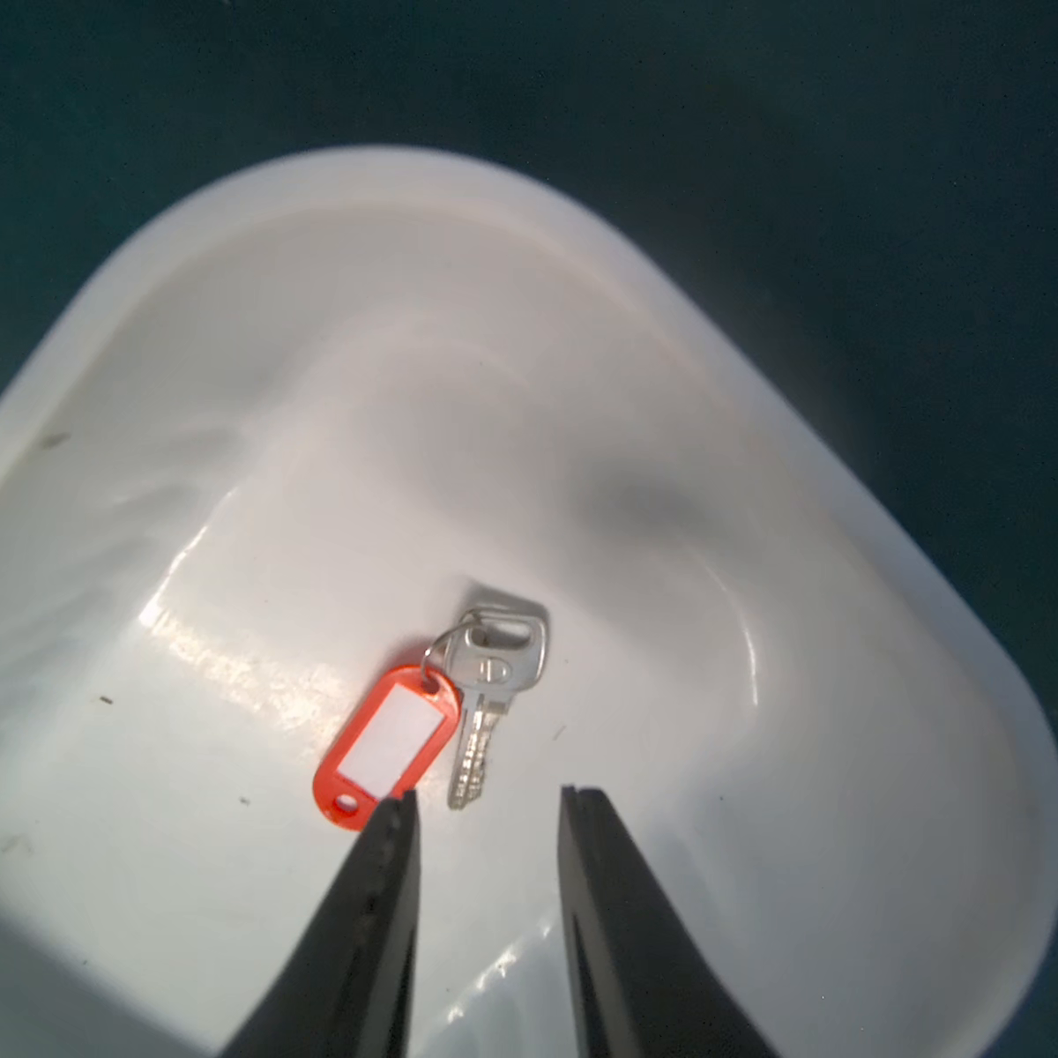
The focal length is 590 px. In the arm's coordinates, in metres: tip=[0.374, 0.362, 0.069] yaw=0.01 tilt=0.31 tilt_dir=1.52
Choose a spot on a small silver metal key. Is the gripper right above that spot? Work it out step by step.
Small silver metal key: at (491, 682)
Going straight down, the gripper lands at: (475, 701)
Error right in the image ≈ 0.004 m
Error up in the image ≈ 0.004 m
Image right, in the arm's axes = (cos(yaw), sin(yaw)) = (cos(0.01), sin(0.01)) = (1.000, 0.010)
Image up, in the arm's axes = (-sin(yaw), cos(yaw)) = (-0.010, 1.000)
Move = error right * image right + error up * image up = 0.004 * (1.000, 0.010) + 0.004 * (-0.010, 1.000) = (0.004, 0.004) m
Target = tip + move = (0.374, 0.362) + (0.004, 0.004) = (0.378, 0.366) m
Length of the move = sqrt(0.004^2 + 0.004^2) = 0.006 m
Lined up (within 0.02 m)? 0.006 < 0.02, so yes
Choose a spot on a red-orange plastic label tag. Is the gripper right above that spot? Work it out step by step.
Red-orange plastic label tag: at (386, 743)
Going straight down, the gripper lands at: (475, 701)
Error right in the image ≈ -0.022 m
Error up in the image ≈ -0.010 m
Image right, in the arm's axes = (cos(yaw), sin(yaw)) = (cos(0.01), sin(0.01)) = (1.000, 0.010)
Image up, in the arm's axes = (-sin(yaw), cos(yaw)) = (-0.010, 1.000)
Move = error right * image right + error up * image up = -0.022 * (1.000, 0.010) + (-0.010) * (-0.010, 1.000) = (-0.022, -0.010) m
Target = tip + move = (0.374, 0.362) + (-0.022, -0.010) = (0.352, 0.352) m
Length of the move = sqrt((-0.022)^2 + (-0.010)^2) = 0.024 m
Lined up (within 0.02 m)? 0.024 >= 0.02, so no
